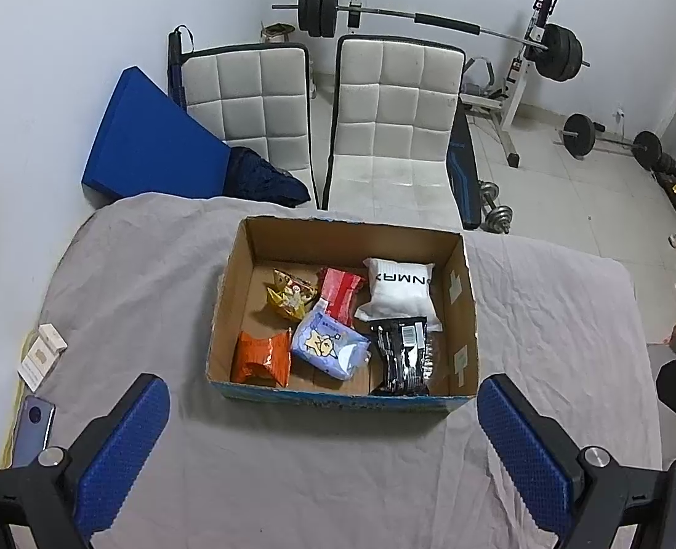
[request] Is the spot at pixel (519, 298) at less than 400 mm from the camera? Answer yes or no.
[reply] no
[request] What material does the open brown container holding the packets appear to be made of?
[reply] Cardboard
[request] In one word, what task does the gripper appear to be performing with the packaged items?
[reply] Picking
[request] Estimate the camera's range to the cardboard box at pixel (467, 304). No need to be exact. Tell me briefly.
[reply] I'd estimate 512 mm.
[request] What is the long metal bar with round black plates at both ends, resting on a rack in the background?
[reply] It is a barbell loaded with weight plates.
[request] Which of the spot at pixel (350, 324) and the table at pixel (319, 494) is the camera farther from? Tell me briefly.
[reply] The more distant is the spot at pixel (350, 324).
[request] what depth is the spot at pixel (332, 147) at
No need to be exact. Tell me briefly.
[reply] The depth is 1239 mm.
